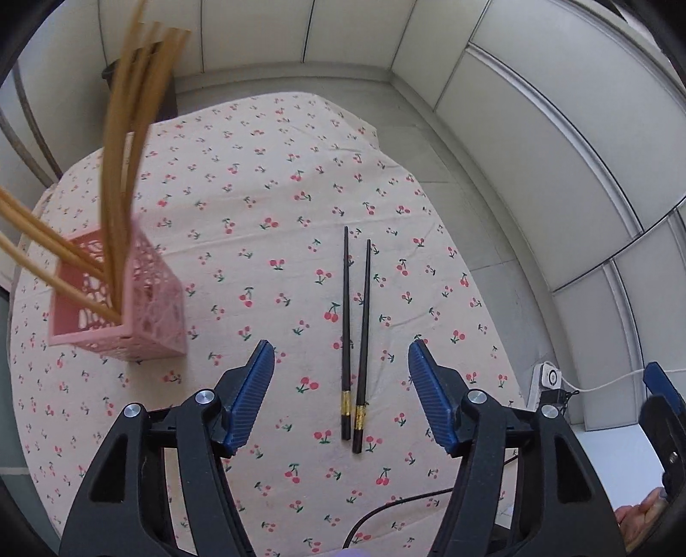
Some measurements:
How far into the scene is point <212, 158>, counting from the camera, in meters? 0.267
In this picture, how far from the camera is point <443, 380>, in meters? 0.084
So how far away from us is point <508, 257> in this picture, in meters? 0.674
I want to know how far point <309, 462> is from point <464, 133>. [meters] 0.917
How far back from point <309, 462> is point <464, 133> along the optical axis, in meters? 0.528
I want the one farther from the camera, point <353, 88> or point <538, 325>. point <353, 88>
